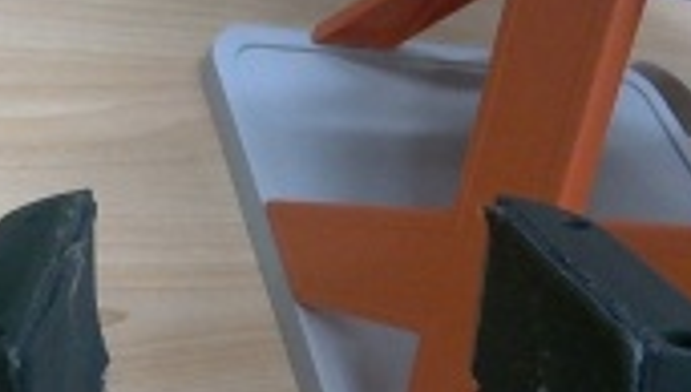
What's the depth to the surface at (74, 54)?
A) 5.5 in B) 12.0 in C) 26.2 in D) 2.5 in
B)
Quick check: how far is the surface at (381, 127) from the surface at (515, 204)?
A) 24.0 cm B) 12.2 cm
A)
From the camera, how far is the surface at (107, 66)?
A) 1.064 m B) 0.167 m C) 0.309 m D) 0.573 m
C)
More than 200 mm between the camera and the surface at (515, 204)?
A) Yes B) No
B)
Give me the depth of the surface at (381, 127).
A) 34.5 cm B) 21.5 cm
A)
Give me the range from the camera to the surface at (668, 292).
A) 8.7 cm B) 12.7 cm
A)
